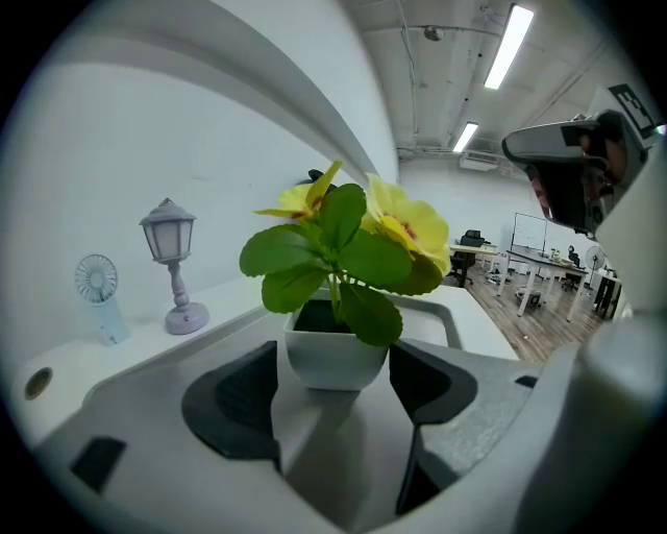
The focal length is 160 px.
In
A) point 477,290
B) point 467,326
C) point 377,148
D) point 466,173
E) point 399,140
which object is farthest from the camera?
point 466,173

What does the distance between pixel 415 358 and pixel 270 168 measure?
2.261ft

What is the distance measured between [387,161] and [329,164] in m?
1.665

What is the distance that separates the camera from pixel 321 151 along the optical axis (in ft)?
2.662

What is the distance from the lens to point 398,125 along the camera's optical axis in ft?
8.207

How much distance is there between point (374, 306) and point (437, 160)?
5819mm

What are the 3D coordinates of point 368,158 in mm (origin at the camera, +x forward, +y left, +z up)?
(1160, -279, 912)

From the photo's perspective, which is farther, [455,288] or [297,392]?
[455,288]

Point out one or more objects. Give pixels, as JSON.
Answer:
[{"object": "small white pot", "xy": [331, 354]}]

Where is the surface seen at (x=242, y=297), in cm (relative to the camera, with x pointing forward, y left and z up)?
(30.1, 19.5, -6.6)

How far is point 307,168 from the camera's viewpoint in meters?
0.736

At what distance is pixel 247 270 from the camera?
0.071 m

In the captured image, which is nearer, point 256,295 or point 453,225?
point 256,295

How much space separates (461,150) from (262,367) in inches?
183.28

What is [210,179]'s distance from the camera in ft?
1.120

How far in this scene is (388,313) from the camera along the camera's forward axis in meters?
0.069

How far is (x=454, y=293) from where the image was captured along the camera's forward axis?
34.5cm

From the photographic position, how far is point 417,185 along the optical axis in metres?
4.208
